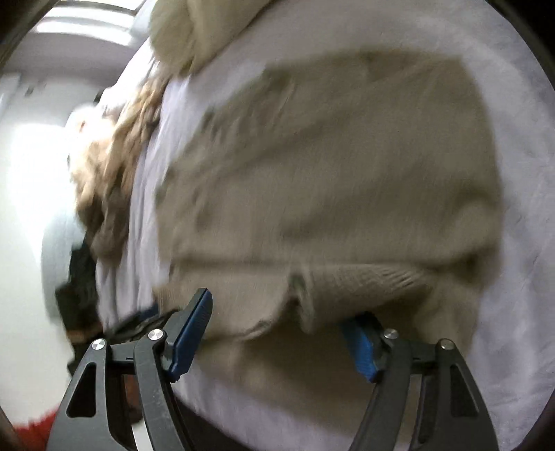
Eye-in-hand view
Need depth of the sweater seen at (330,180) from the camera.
About 16.4 cm.

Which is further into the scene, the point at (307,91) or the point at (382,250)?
The point at (307,91).

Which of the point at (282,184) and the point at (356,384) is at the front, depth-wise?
The point at (356,384).

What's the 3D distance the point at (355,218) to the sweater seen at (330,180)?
About 3.7 cm.

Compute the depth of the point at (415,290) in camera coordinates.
About 10.9 cm.

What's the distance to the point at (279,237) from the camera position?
About 19.1 cm.

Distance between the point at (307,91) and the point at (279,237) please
About 14.9 cm.

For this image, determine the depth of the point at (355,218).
About 15.0 cm.

